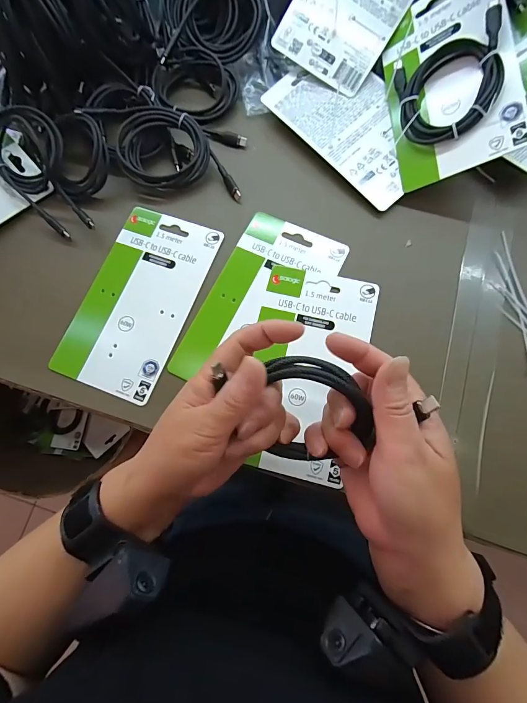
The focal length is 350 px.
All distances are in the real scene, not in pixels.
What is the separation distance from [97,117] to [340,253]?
0.937 feet

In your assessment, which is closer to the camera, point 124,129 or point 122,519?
point 122,519

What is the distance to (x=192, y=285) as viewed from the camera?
1.071 feet

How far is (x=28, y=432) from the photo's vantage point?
84.4 centimetres

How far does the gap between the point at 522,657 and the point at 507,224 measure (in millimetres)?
335

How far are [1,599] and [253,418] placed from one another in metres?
0.213

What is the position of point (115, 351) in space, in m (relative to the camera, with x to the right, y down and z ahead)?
(-0.134, 0.000, 0.315)

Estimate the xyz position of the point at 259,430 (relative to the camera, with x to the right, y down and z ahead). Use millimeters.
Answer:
(-2, 49, 216)

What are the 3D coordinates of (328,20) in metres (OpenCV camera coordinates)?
(0.064, -0.324, 0.340)

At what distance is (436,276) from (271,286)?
151 mm

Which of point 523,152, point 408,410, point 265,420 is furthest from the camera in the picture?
point 523,152

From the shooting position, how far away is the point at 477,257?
0.318 m

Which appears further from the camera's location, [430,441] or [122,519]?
[122,519]

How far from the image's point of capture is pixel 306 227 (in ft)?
1.109

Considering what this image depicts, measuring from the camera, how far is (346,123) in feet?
1.138

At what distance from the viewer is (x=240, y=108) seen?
1.233ft

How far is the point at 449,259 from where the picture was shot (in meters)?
0.321

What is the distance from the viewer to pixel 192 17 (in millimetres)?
365

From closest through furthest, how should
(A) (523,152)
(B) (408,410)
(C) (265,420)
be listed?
(B) (408,410), (C) (265,420), (A) (523,152)

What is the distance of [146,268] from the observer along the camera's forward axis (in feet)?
1.098

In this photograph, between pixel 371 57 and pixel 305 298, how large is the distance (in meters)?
0.252

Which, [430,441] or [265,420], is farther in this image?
[265,420]

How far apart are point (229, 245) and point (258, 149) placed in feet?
0.365
